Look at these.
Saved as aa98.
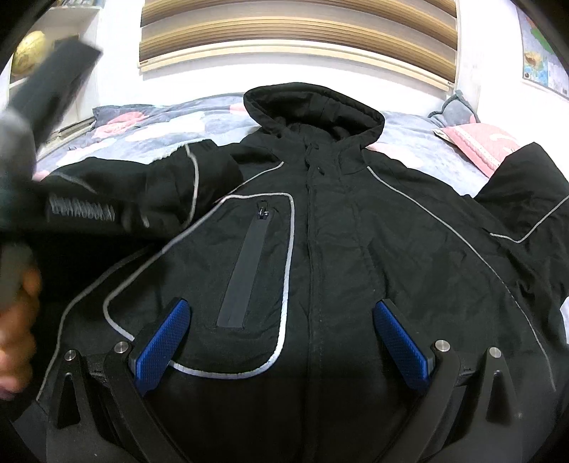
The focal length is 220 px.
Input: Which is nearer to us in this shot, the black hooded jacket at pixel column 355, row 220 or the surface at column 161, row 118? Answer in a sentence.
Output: The black hooded jacket at pixel column 355, row 220 is closest.
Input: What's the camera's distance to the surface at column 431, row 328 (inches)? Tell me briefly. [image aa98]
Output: Maybe 3.9 inches.
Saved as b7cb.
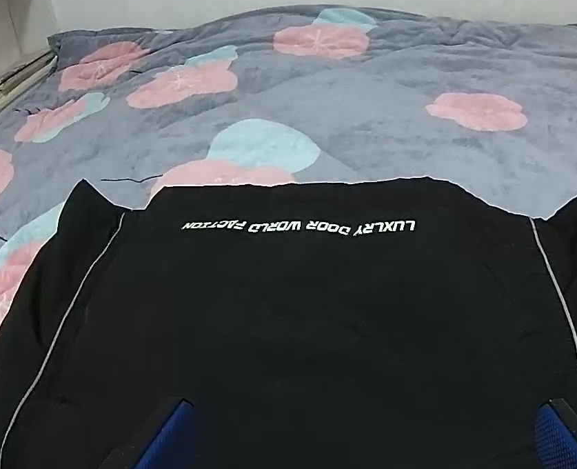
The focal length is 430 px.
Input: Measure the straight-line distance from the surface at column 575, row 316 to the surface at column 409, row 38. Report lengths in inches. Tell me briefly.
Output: Looks like 30.9 inches.
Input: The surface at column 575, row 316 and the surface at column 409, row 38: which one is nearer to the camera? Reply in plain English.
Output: The surface at column 575, row 316, by the look of it.
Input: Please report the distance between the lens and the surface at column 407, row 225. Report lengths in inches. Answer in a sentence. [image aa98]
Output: I'd estimate 7.2 inches.
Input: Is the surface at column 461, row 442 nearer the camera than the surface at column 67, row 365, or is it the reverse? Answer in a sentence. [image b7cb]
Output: The surface at column 461, row 442 is the nearer one.
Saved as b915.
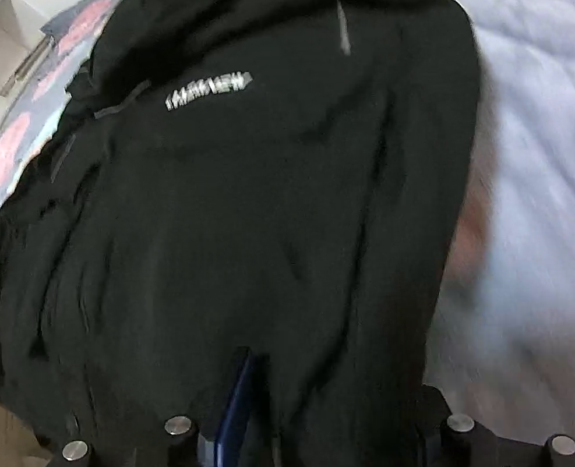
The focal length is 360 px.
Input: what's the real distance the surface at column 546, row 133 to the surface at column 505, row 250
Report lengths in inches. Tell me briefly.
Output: Roughly 2.6 inches.
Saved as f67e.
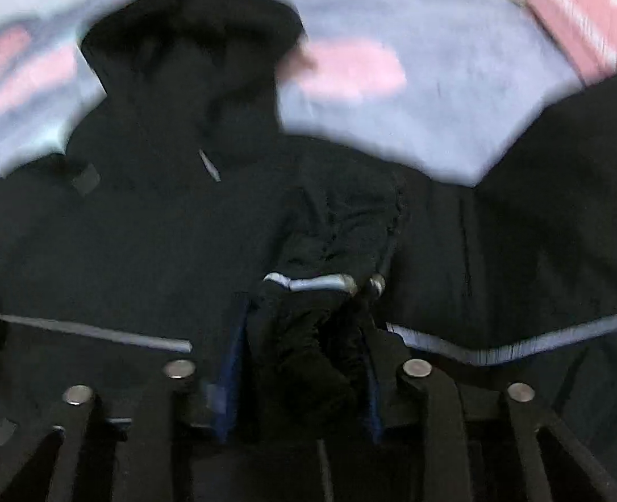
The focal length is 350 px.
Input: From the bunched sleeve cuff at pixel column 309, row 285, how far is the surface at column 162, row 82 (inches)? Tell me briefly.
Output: ~12.3 inches
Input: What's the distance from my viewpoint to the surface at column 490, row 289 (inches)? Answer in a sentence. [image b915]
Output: It's roughly 4.8 inches from the lens.
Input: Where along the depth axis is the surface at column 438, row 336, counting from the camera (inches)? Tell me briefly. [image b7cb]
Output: 9.2 inches from the camera.
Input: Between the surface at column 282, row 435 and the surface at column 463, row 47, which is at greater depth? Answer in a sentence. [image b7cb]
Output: My answer is the surface at column 463, row 47.
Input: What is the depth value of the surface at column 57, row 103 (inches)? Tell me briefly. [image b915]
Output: Roughly 23.1 inches.
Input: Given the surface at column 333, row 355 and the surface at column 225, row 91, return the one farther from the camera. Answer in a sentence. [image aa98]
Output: The surface at column 225, row 91 is further.
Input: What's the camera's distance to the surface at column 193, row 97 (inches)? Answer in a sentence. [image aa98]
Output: It's 28.7 inches away.
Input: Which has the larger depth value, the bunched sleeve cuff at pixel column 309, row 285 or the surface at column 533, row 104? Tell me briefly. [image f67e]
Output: Probably the surface at column 533, row 104.
